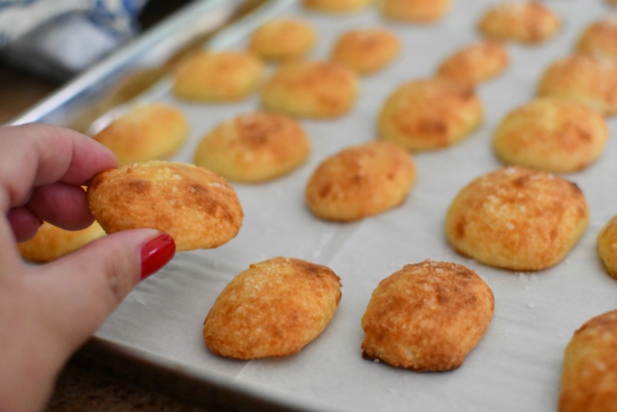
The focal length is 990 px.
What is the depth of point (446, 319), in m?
0.318
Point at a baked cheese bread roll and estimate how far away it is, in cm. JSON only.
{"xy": [166, 202], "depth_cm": 32.8}
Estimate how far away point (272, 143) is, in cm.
43.6
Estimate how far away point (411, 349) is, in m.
0.315
